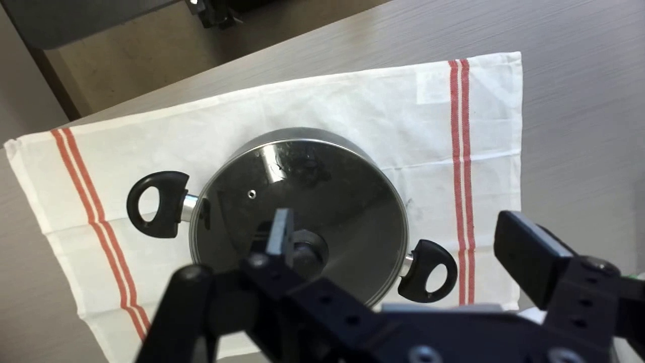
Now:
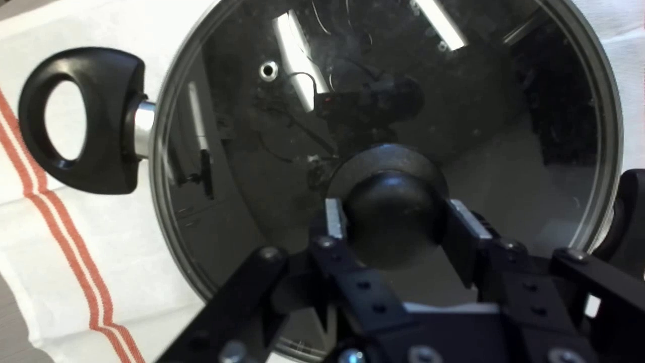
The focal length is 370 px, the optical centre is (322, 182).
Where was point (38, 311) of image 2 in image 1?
[84, 295]
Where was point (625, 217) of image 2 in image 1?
[413, 263]
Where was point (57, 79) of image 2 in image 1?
[148, 186]
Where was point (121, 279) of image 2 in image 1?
[144, 276]
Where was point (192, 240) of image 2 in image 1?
[207, 264]
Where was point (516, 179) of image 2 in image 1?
[363, 244]
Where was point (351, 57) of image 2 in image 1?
[290, 190]
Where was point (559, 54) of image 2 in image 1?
[380, 194]
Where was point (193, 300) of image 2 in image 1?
hidden
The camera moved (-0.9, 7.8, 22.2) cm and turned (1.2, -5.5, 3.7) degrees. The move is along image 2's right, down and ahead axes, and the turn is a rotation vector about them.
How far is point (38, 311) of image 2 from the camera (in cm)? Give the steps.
Same point in image 1: (84, 295)
Lens distortion: small
Corrected for the turn = (84, 295) rotated by (-1.2, 5.5, -3.7) degrees = (137, 311)
Disparity in x = 137 - 38 = 99 px
Pixels from centre = 137 - 322 = -185 px
Depth = (focal length * move right - pixels from centre * move ahead) / disparity = (370 * (-0.9) - (-185) * 22.2) / 99 = (-333 - (-4107)) / 99 = 3774 / 99 = 38.1 cm
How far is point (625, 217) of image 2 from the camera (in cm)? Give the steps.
Same point in image 1: (413, 263)
Lens distortion: small
Corrected for the turn = (413, 263) rotated by (-1.2, 5.5, -3.7) degrees = (458, 266)
Disparity in x = 458 - 625 = -167 px
Pixels from centre = 458 - 322 = 136 px
Depth = (focal length * move right - pixels from centre * move ahead) / disparity = (370 * (-0.9) - 136 * 22.2) / (-167) = (-333 - 3019.2) / (-167) = -3352.2 / (-167) = 20.1 cm
